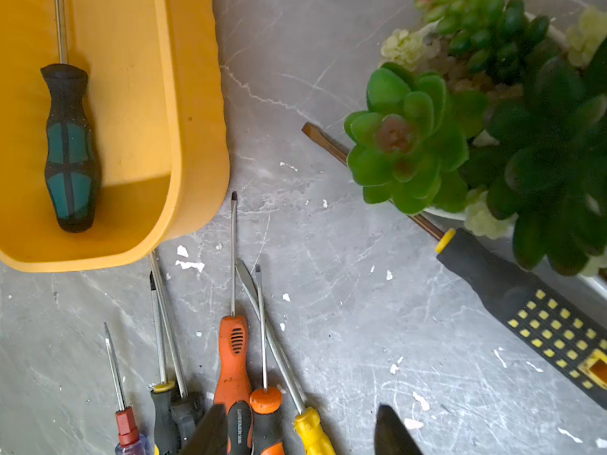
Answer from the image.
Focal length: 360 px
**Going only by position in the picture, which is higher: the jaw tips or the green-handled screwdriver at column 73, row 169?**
the green-handled screwdriver at column 73, row 169

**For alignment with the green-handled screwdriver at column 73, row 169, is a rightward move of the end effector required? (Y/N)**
N

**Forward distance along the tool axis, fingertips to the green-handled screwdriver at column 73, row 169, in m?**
0.177 m

